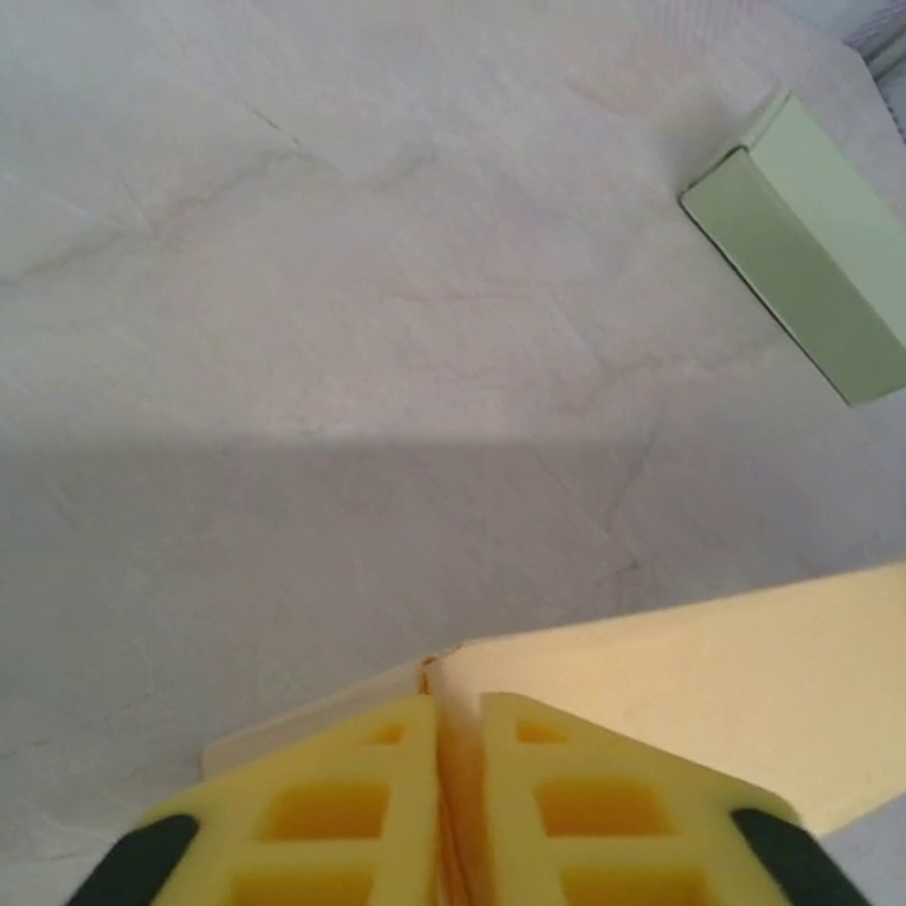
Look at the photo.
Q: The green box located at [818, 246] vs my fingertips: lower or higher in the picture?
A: Higher
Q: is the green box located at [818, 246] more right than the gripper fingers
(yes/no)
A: Yes
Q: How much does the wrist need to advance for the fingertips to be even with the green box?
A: Approx. 298 mm
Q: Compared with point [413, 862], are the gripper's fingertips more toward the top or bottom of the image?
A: Top
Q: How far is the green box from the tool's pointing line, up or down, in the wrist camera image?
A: 7 mm up
